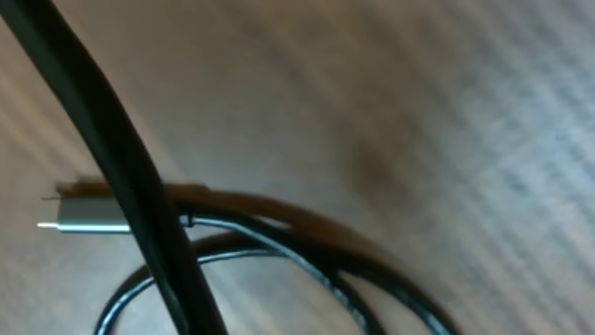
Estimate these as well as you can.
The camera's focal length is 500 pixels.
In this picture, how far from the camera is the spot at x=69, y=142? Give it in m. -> 0.132 m or so.
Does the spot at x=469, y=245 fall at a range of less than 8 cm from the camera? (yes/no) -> no
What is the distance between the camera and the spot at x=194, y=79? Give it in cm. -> Roughly 12.2 cm.
